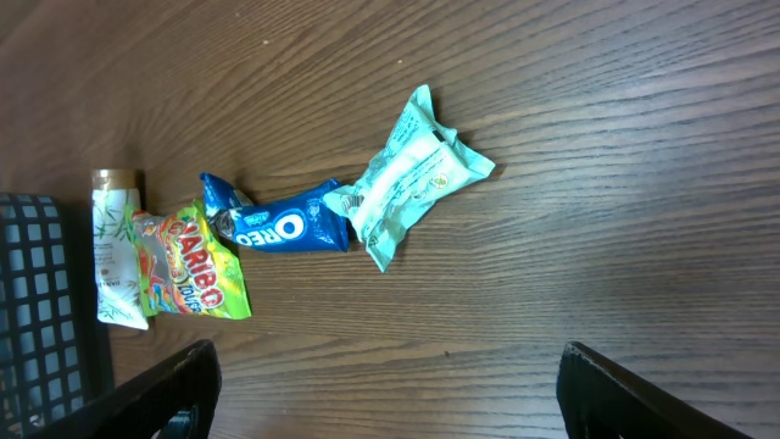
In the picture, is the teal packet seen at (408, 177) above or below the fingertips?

above

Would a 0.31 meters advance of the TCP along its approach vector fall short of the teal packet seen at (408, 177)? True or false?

false

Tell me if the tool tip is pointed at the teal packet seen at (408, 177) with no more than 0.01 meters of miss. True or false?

false

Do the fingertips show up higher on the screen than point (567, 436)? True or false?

true

